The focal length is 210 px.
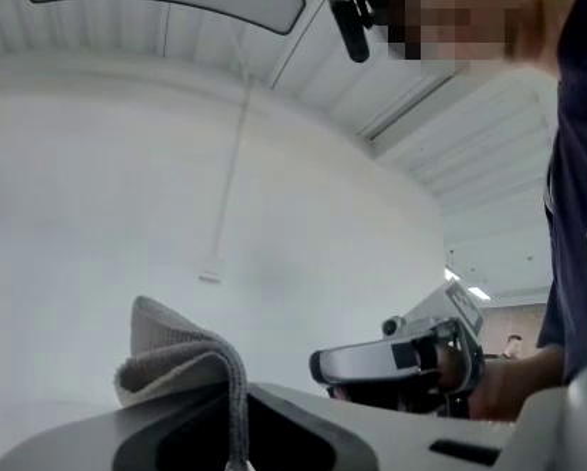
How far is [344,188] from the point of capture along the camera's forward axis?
132.0cm

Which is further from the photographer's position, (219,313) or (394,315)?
(394,315)

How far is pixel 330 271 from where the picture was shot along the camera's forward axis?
1064 millimetres

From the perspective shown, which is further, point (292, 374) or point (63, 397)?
point (292, 374)

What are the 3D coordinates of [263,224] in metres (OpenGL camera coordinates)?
(-0.128, 0.052, -0.948)

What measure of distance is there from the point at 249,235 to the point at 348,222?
607 millimetres

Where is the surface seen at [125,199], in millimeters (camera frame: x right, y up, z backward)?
(-623, 168, -673)

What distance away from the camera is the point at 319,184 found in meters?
1.214

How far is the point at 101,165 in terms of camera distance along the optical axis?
25.90 inches

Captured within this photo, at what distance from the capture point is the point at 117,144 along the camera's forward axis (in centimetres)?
71.9

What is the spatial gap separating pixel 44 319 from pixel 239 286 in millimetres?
747

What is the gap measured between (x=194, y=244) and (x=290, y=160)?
69.3 centimetres

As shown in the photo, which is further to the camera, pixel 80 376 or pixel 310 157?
pixel 310 157

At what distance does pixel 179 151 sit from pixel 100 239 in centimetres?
50.8

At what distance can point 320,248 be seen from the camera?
1.074m

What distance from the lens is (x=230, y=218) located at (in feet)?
2.876

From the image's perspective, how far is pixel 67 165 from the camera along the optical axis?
57.9 centimetres

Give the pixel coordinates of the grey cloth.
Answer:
[185,360]
